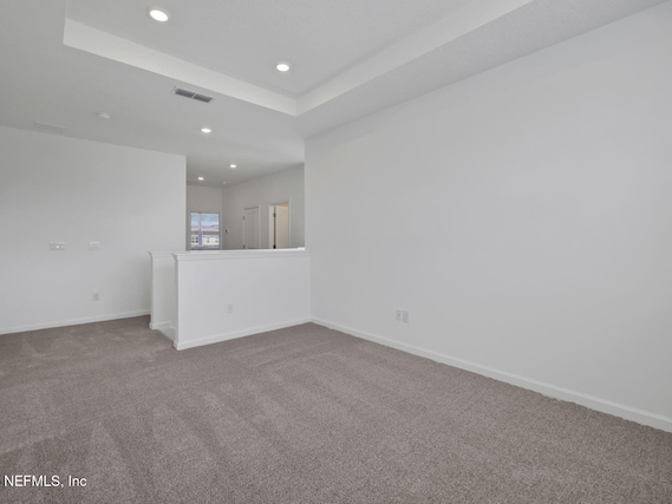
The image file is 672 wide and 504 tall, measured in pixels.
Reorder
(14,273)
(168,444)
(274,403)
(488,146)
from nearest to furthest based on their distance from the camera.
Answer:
(168,444), (274,403), (488,146), (14,273)

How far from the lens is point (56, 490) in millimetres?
1654

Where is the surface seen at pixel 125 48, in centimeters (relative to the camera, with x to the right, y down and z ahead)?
(-178, -172, 289)

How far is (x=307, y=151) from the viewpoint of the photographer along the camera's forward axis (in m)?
5.11

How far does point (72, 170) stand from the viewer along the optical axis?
5003 millimetres

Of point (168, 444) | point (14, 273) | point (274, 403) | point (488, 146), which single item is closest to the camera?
point (168, 444)

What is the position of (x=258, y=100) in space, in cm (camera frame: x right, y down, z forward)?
(-87, -169, 382)

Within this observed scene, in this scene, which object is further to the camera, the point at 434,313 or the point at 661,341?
the point at 434,313

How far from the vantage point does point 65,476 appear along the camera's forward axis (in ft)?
5.77

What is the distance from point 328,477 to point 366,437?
0.43 m

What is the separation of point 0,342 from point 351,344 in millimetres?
4212

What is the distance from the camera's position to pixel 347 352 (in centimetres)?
373

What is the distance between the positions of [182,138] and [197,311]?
2.70 m

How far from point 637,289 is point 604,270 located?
0.71 ft

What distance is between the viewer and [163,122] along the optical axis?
4.34 metres

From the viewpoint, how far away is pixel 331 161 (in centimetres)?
469

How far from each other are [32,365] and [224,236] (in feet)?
21.7

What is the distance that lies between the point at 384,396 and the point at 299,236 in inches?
192

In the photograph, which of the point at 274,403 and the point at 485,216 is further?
the point at 485,216

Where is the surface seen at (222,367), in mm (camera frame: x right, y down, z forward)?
(-1090, 1111, 3281)

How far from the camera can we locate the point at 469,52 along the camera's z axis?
2.78m

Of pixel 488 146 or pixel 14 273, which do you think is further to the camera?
pixel 14 273

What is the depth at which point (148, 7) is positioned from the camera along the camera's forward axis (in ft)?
8.15
